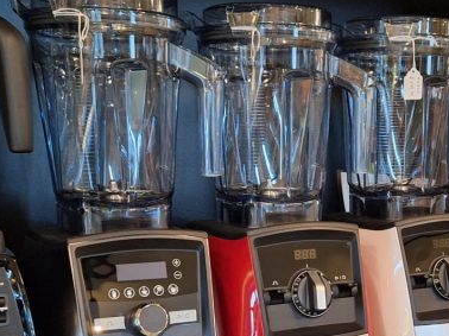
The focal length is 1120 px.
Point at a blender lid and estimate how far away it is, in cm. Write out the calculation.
Pixel: (102, 5)
Endpoints: (19, 2), (177, 8)
Size in the image = √((177 − 19)² + (8 − 2)²) = 158 px
Actual size ≈ 15.6 cm
Depth = focal length × actual size ÷ size in the image = 1120 × 15.6 ÷ 158 = 110.6 cm
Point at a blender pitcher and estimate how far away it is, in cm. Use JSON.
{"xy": [115, 102], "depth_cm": 116.2}
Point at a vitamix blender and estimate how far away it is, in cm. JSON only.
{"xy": [120, 194], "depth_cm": 116.8}
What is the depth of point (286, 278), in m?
1.142
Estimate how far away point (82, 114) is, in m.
1.152
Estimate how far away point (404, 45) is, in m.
1.304
